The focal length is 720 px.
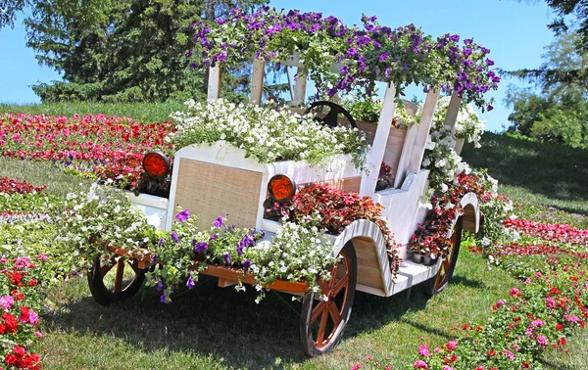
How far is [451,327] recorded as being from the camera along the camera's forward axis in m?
6.33

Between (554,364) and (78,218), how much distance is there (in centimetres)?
374

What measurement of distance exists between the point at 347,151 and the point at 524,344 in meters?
2.04

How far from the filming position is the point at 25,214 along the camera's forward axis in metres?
7.74

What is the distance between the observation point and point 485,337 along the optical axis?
216 inches

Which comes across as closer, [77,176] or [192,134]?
[192,134]

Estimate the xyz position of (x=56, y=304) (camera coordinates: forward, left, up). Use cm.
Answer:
(542, 179, -91)

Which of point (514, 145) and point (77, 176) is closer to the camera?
point (77, 176)

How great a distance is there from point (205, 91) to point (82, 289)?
26.0 metres

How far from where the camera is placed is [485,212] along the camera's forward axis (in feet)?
25.1

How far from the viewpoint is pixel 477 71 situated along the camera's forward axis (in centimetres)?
606

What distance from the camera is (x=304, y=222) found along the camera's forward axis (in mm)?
4590

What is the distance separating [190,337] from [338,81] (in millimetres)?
2054

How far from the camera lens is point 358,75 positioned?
5.07 metres

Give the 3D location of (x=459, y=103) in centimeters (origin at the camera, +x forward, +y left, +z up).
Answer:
(697, -160, 79)

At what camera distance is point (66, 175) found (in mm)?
10906

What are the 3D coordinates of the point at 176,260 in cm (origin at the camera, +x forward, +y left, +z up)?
(450, 73, -48)

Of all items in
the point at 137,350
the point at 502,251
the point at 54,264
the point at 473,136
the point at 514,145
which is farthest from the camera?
the point at 514,145

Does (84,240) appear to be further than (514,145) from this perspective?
No

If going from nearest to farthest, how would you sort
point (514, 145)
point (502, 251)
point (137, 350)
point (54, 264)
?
point (137, 350) → point (54, 264) → point (502, 251) → point (514, 145)

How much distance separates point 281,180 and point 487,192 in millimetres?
3717

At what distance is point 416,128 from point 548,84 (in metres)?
23.0

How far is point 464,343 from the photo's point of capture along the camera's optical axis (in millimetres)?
5359
